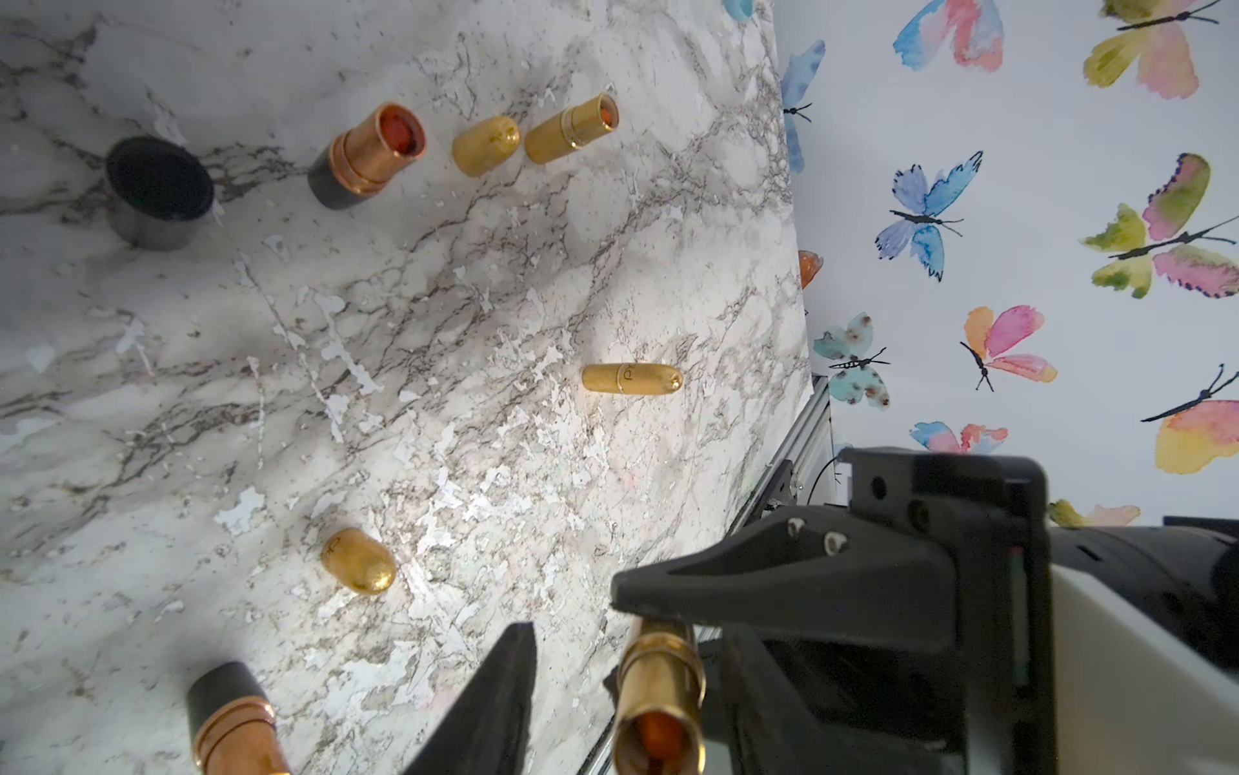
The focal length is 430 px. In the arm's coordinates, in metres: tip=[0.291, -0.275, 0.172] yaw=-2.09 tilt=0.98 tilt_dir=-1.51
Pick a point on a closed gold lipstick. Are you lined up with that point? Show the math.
Closed gold lipstick: pixel (630, 380)
Spot straight below the gripper: (355, 518)
Gap right in the picture ≈ 0.136 m
Gap up in the picture ≈ 0.060 m
Picture right, in the arm's axes = (cos(yaw), sin(yaw)) = (cos(-2.09), sin(-2.09)) = (-0.496, -0.868)
Picture up, in the arm's axes = (-sin(yaw), cos(yaw)) = (0.868, -0.496)
Move = gap right × picture right + gap up × picture up = 0.136 × (-0.496, -0.868) + 0.060 × (0.868, -0.496) = (-0.015, -0.148) m
Target = tip + move = (0.291, -0.275) + (-0.015, -0.148) = (0.276, -0.423) m
Length of the move = √((-0.015)² + (-0.148)²) = 0.149 m
Lined up (within 0.02 m)? 0.149 ≥ 0.02, so no
